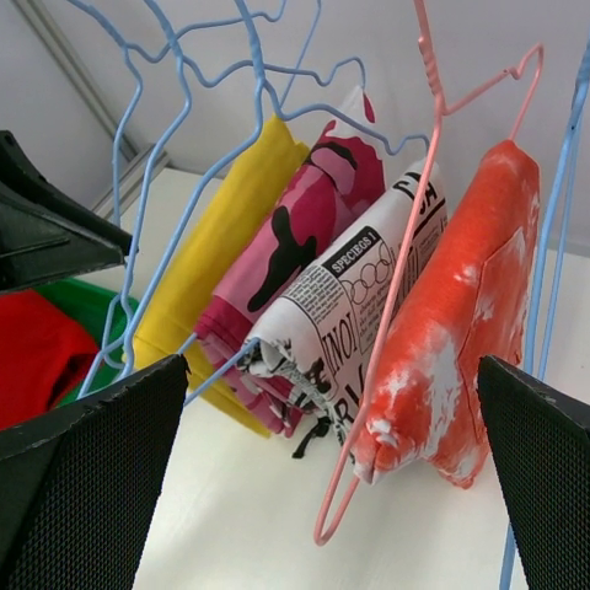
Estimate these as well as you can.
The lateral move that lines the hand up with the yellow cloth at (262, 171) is 0.068 m to the left.
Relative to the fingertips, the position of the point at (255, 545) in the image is lower.
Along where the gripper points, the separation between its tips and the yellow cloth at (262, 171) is 0.301 m.
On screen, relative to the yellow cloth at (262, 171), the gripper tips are lower.
